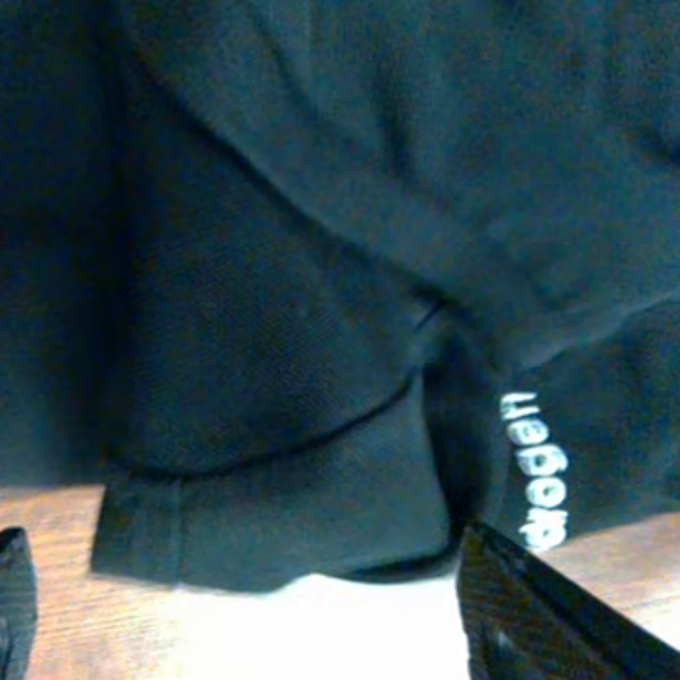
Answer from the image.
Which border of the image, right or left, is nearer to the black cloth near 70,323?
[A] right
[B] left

[B]

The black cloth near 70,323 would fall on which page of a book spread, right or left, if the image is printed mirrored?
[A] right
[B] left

[A]

